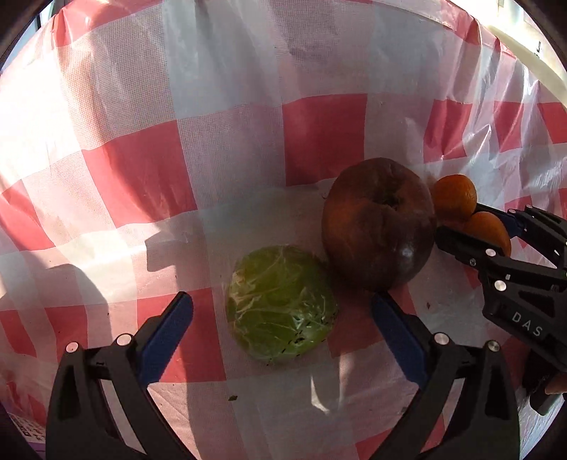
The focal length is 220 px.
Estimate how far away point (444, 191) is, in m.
0.13
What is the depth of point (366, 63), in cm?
8.1
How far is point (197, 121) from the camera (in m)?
0.08
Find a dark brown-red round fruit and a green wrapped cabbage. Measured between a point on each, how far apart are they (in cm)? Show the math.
Dark brown-red round fruit: at (377, 223), depth ≈ 8.0 cm
Green wrapped cabbage: at (282, 304), depth ≈ 8.6 cm
Gap in the image plane ≈ 5.0 cm
Depth gap = 8.6 - 8.0 = 0.6 cm
Total distance = √(gap in the image plane² + depth gap²) = √(5.0² + 0.6²) = 5.0 cm
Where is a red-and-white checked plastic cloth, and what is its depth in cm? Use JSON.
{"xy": [248, 149], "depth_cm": 10.3}
